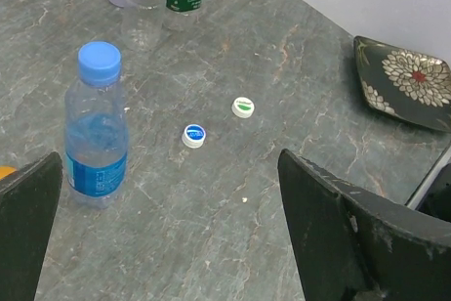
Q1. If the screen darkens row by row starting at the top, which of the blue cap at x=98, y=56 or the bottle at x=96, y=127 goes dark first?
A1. The blue cap

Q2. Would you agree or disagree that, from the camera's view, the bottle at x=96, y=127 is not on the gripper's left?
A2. Disagree

